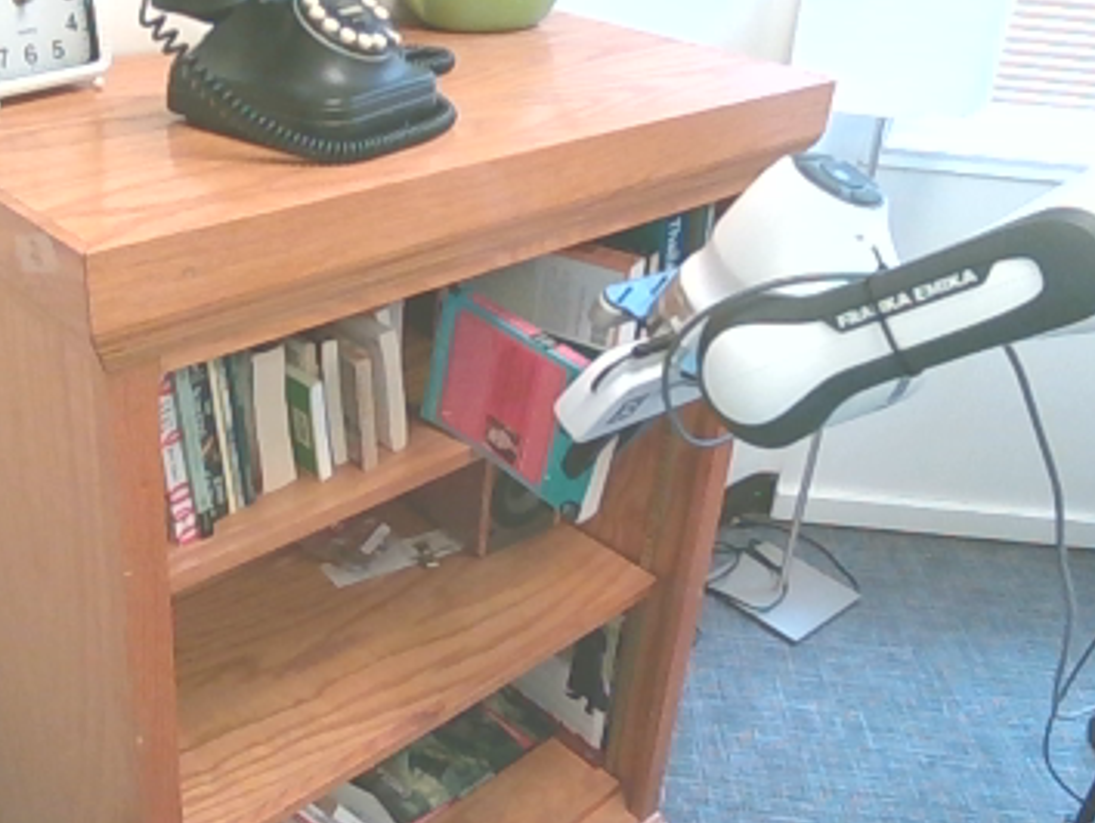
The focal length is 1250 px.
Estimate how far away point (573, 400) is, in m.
0.924
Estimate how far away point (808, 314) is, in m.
0.744
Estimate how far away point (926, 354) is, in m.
0.700
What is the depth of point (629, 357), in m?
0.888
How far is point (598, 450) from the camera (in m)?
1.017
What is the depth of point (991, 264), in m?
0.671
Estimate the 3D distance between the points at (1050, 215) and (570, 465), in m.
0.468
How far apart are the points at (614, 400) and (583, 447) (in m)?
0.137
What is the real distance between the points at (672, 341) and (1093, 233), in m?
0.314
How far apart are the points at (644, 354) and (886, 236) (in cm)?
17.7
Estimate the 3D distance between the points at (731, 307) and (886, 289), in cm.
10.3
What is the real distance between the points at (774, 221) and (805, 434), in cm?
15.5
